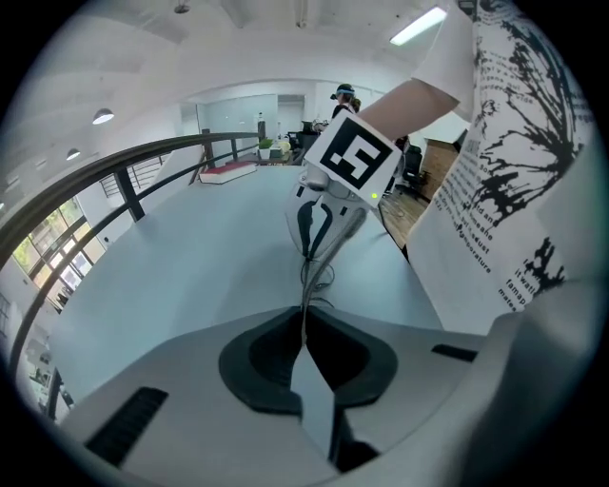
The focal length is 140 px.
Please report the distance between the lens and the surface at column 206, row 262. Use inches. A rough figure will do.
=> 9 in
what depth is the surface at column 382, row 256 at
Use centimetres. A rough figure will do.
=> 26 cm
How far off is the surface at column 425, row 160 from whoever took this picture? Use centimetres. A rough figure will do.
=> 263 cm
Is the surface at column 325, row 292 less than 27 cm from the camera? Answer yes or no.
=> yes
